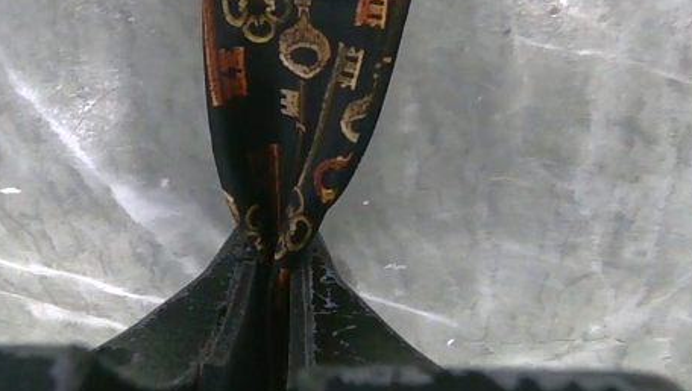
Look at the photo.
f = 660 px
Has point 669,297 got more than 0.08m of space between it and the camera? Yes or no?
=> Yes
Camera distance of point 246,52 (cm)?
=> It's about 11.3cm away.
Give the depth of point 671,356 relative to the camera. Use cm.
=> About 18.1cm.
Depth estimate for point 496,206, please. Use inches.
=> The depth is 6.0in.
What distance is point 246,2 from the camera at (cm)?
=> About 11.0cm from the camera.
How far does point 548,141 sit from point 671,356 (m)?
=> Somewhere around 0.079m.
